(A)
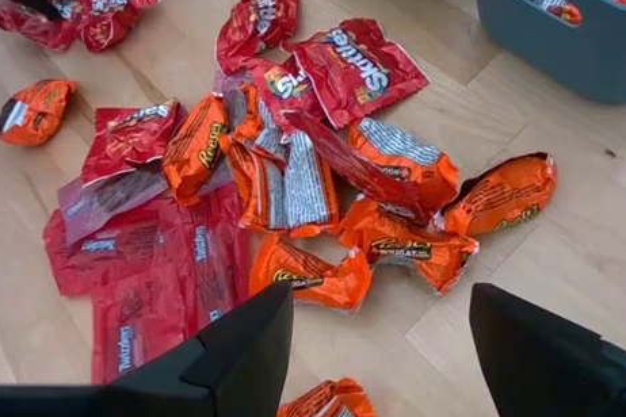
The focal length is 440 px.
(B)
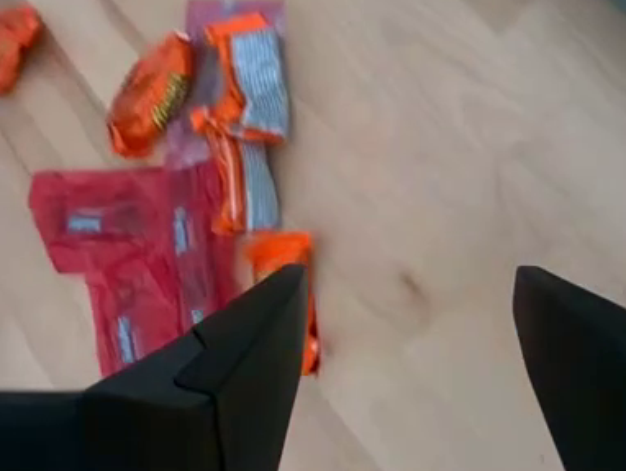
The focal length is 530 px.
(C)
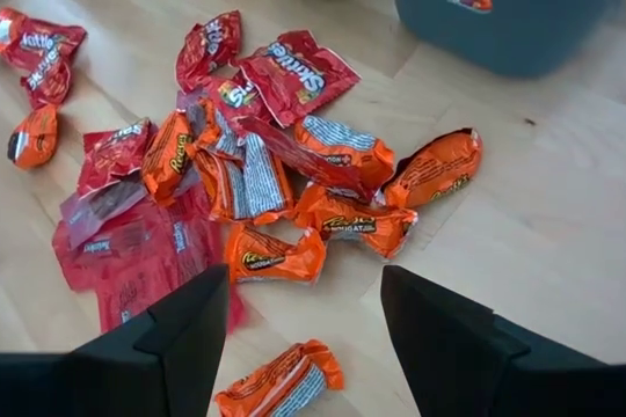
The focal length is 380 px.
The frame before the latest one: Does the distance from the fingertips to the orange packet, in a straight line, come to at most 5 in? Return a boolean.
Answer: false
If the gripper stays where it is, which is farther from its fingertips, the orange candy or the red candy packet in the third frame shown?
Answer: the red candy packet
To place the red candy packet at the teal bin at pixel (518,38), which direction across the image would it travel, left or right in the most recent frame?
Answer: right
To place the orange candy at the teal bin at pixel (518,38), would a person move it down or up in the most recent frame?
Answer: up
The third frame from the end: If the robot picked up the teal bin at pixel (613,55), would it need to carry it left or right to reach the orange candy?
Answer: left
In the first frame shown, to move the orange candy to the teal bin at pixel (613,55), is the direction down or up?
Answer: up
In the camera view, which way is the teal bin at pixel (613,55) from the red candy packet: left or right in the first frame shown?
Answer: right
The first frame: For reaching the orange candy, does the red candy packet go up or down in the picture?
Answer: down
